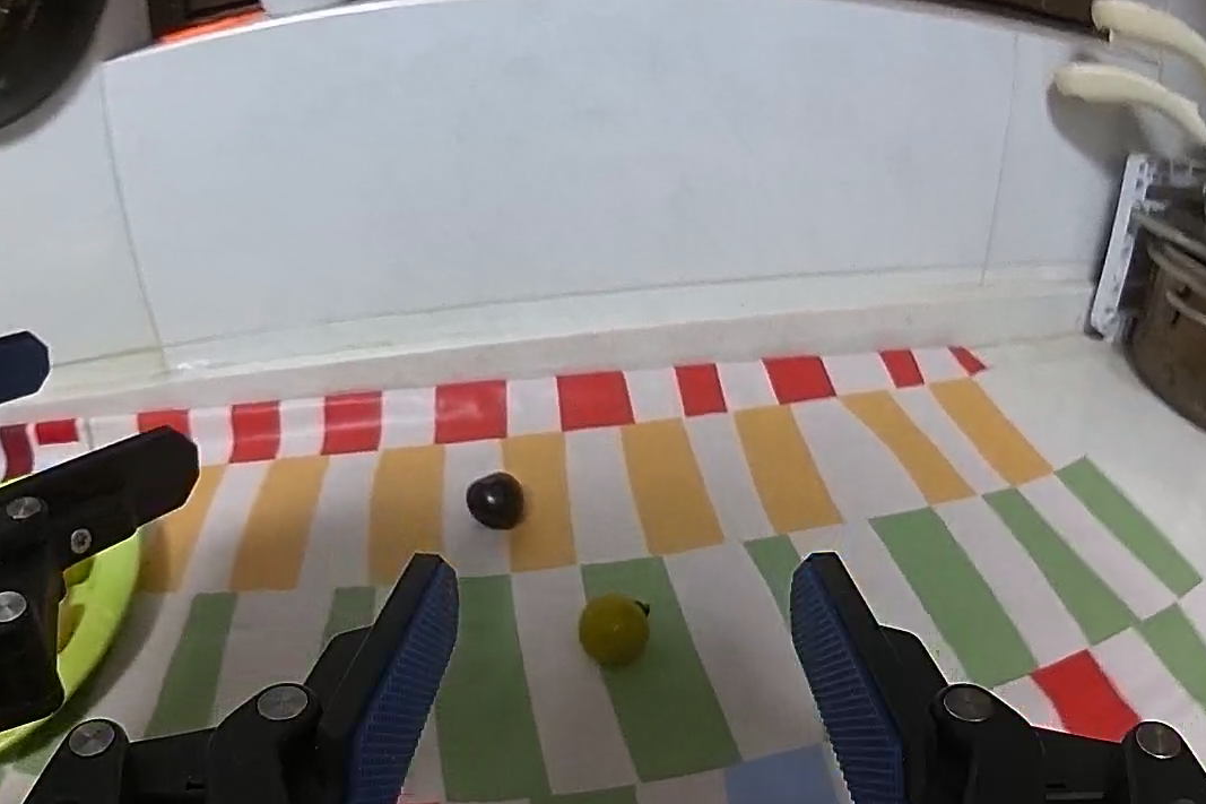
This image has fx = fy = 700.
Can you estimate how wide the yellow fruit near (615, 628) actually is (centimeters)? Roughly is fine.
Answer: 3 centimeters
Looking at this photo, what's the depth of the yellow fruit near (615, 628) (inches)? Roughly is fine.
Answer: 10 inches
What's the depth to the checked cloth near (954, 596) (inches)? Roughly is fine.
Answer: 11 inches
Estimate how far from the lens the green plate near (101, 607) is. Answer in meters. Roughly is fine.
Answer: 0.25 meters
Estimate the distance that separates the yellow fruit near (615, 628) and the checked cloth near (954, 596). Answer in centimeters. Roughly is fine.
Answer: 16 centimeters
